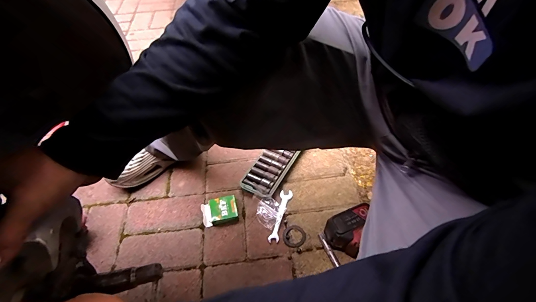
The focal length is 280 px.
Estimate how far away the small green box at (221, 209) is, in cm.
71.3
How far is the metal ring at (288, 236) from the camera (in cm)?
67.3
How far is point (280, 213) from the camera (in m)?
0.706
